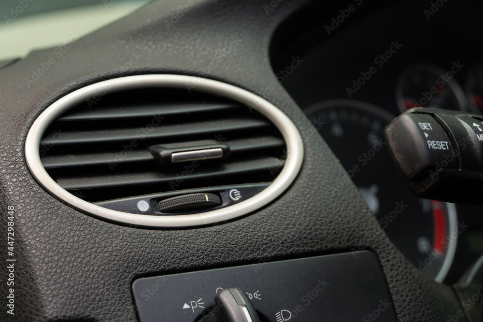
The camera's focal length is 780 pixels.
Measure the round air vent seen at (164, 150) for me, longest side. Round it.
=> 0.12m
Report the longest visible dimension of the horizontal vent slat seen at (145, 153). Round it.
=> 0.10m
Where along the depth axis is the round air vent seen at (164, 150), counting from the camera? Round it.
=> 0.33m
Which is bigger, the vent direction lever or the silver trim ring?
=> The silver trim ring
